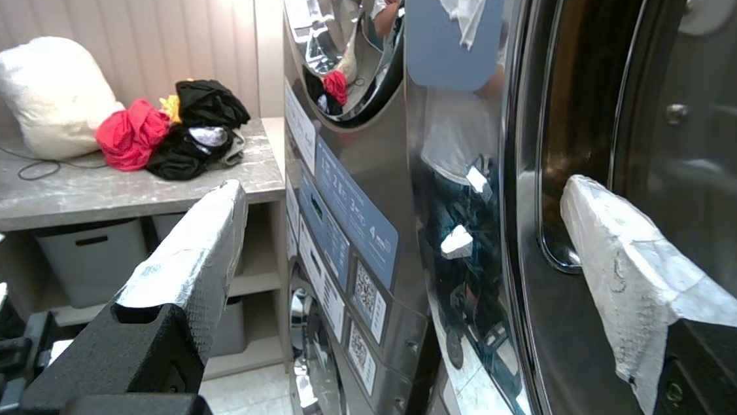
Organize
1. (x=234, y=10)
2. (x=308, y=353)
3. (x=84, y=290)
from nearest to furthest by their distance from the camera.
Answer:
(x=308, y=353) → (x=84, y=290) → (x=234, y=10)

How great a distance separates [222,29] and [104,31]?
0.358 meters

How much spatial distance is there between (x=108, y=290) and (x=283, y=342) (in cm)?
63.3

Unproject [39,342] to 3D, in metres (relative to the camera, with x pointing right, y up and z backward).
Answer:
(-0.294, -0.120, -0.380)

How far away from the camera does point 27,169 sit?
1185mm

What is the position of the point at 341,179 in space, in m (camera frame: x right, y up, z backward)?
(-0.037, 0.039, -0.598)

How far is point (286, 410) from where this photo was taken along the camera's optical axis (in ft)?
5.039

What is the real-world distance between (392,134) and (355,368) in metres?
0.441

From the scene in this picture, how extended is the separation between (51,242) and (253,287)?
0.578 meters

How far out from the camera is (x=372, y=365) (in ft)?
2.103

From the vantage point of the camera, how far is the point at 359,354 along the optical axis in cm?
68.1

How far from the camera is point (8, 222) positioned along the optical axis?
1027 mm

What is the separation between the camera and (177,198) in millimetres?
1167

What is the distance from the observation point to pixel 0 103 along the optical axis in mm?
1313

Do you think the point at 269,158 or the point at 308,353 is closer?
the point at 308,353

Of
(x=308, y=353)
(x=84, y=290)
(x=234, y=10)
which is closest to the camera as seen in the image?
(x=308, y=353)

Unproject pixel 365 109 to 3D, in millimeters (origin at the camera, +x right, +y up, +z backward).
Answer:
(-3, 115, -499)

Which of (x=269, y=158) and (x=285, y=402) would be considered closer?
(x=269, y=158)

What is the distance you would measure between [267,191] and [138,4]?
763 millimetres

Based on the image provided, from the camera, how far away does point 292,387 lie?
144.8cm

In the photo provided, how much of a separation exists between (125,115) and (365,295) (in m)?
1.000

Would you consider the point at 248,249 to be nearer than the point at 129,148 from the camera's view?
No

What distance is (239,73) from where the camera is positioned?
1560 millimetres
